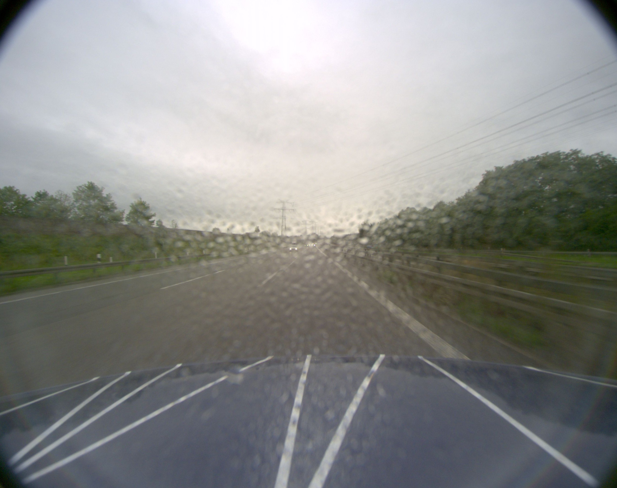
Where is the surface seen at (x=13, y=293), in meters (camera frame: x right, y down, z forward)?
(-12.52, 1.97, 9.15)

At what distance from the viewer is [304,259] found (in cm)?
2269

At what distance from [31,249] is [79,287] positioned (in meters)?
22.8

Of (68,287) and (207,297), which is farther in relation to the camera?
(68,287)

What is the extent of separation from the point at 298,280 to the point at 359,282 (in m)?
2.77

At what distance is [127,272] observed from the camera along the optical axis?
14825 millimetres

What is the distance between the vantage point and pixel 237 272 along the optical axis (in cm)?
1362

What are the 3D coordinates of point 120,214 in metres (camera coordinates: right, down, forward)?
(-33.95, -5.73, 38.95)

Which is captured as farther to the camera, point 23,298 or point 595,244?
point 595,244

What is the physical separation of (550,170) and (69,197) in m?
76.2

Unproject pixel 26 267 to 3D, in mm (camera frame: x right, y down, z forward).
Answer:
(-25074, 1873, 19180)

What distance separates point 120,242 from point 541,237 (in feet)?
217

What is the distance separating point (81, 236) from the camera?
29.0 m

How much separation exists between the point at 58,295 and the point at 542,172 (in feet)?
200

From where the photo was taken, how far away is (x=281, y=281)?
988 cm

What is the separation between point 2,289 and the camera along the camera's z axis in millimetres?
9189

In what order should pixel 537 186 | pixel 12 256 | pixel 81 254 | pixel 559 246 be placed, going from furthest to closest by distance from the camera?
1. pixel 537 186
2. pixel 559 246
3. pixel 81 254
4. pixel 12 256

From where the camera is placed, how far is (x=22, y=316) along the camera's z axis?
579 cm

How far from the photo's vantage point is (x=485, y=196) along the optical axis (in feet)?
152

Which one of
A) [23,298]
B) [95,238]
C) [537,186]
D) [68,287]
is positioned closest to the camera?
[23,298]

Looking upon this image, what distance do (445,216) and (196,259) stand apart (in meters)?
56.9

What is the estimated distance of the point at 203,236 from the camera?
2128 inches
